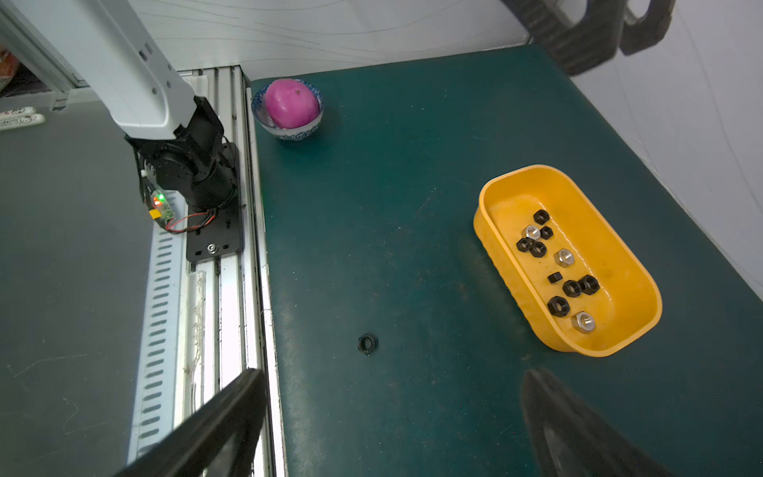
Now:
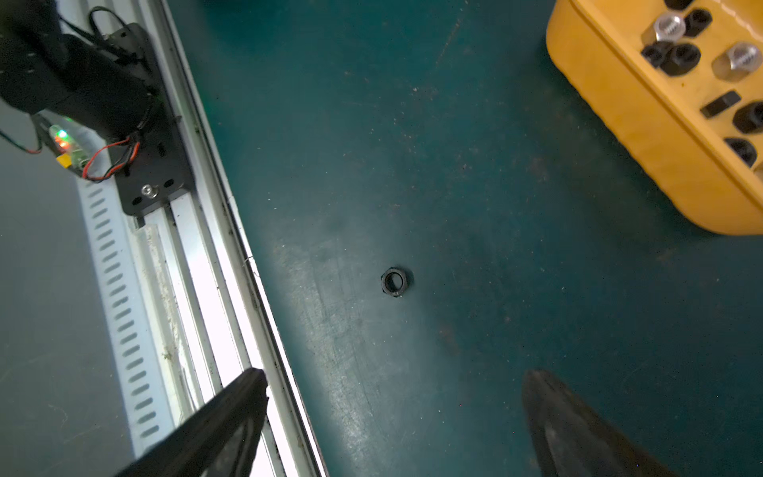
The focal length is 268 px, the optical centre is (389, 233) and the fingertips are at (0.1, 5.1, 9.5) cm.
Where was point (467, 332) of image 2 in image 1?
[407, 387]
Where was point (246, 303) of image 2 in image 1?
[257, 342]
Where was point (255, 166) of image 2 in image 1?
[289, 248]
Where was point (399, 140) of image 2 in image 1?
[384, 254]
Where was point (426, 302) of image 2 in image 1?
[384, 362]
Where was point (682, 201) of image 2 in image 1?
[533, 326]
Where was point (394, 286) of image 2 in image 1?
[365, 347]
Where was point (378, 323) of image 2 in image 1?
[349, 372]
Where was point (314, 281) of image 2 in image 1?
[311, 333]
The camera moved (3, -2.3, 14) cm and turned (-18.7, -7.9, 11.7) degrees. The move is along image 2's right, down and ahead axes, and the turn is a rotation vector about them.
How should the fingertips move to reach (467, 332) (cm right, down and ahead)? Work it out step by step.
In image 1: (407, 387)
Lens distortion: small, but non-square pixels can throw off triangulation
Depth by eye ≈ 21.5 cm
Right of the camera ≈ 6.2 cm
Down from the camera ≈ 7.4 cm
Offset = (right, down, depth) − fingertips = (6.2, 7.4, 21.5) − (0.1, 5.1, 9.5) = (6.1, 2.3, 12.0) cm
Between the fingers? no
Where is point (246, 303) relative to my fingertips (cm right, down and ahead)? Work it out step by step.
In image 1: (257, 342)
Lens distortion: small
Without the rotation = (257, 342) rotated by (18.7, 7.9, -11.7) degrees = (322, 264)
Parallax in x = 322 − 246 = 76 px
Pixels from centre = 322 − 389 = -67 px
Depth = (focal length × move right − pixels from centre × move ahead) ÷ parallax = (268 × 3 − (-67) × 14) ÷ 76 = (804 − (-938)) ÷ 76 = 1742 ÷ 76 = 22.9 cm
Right of the camera ≈ -12.3 cm
Down from the camera ≈ 5.6 cm
Offset = (right, down, depth) − fingertips = (-12.3, 5.6, 22.9) − (0.1, 5.1, 9.5) = (-12.4, 0.5, 13.4) cm
Between the fingers? no
